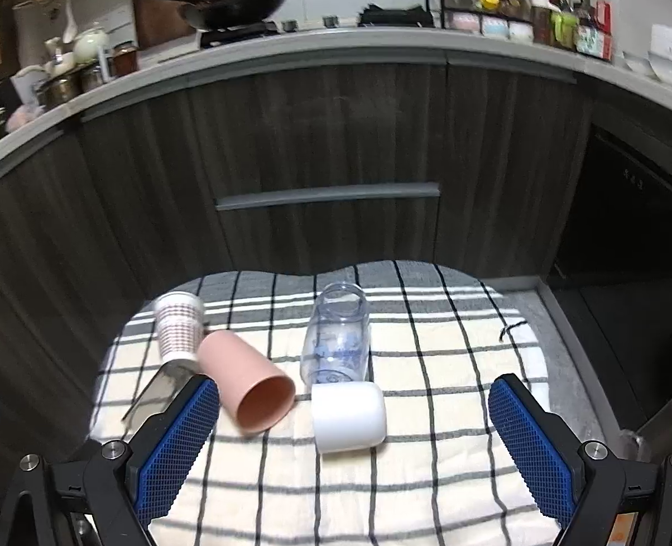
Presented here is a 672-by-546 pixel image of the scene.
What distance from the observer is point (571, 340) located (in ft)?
2.77

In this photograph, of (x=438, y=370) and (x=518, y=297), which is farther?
(x=518, y=297)

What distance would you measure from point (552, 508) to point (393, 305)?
1.334ft

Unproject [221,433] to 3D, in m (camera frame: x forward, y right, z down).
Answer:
(0.334, -0.128, 0.175)

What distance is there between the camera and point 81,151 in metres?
0.74

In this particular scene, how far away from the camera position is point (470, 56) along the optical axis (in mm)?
621

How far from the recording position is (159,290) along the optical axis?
107.9 cm

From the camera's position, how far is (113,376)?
0.40 metres

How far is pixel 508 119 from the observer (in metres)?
0.71

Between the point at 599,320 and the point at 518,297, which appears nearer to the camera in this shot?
the point at 599,320

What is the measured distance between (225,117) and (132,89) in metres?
0.26

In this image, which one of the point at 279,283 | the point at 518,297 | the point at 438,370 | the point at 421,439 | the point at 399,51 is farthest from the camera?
the point at 518,297

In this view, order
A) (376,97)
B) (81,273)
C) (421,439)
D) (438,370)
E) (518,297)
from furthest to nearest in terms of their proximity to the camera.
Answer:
1. (518,297)
2. (81,273)
3. (376,97)
4. (438,370)
5. (421,439)

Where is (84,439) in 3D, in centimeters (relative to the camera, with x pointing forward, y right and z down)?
(67.0, -70.1, 44.7)

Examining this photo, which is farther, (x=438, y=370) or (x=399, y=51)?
(x=399, y=51)

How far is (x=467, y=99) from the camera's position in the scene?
27.26 inches

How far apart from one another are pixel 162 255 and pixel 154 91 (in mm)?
508

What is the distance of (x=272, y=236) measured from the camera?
0.95 m

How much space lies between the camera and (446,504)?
0.837 feet

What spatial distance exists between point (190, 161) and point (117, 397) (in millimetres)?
628

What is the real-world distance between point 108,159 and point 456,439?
3.337ft

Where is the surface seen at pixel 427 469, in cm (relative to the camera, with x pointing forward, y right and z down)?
(28.8, 8.7, 19.2)

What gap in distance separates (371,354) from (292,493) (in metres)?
0.19
